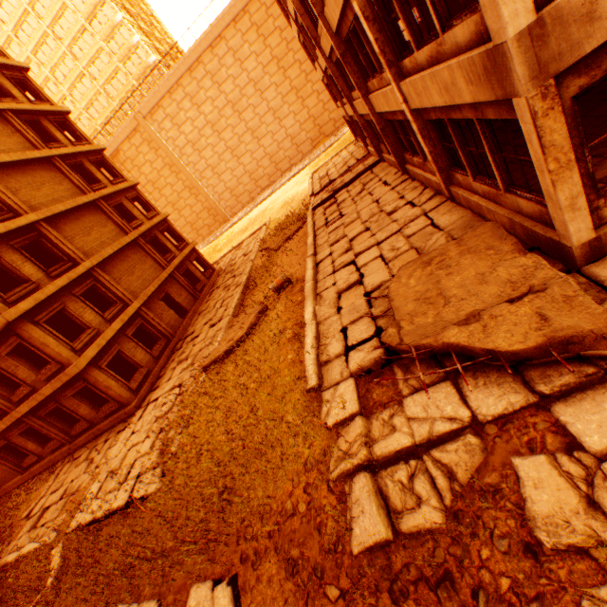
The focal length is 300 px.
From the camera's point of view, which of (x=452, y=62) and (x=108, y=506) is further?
(x=108, y=506)

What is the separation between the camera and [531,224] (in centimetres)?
562

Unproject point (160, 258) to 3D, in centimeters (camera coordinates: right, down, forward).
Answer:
(-1011, -319, 2150)

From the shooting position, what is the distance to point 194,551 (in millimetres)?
6504

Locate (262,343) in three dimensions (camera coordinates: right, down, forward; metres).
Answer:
(-1.29, 1.26, 9.51)

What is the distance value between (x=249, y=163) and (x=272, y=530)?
157 feet

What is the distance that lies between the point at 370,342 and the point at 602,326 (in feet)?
12.3

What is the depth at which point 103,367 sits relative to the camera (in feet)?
46.8

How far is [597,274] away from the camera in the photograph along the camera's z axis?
454cm

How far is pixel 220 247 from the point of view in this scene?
120 ft

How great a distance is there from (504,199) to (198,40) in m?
47.6

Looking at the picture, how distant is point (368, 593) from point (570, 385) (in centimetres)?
378

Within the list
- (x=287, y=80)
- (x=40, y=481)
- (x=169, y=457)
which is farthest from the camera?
(x=287, y=80)

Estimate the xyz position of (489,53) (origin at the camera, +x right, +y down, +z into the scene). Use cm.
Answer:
(236, -316, 384)

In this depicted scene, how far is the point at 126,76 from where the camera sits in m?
47.8

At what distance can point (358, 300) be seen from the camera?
809 centimetres

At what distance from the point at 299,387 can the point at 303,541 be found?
2.75m

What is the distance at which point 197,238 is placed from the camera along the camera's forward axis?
51562 millimetres

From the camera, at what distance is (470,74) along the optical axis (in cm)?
448

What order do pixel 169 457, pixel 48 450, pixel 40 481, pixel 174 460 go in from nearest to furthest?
pixel 174 460
pixel 169 457
pixel 40 481
pixel 48 450

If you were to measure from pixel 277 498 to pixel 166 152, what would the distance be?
50.6 meters
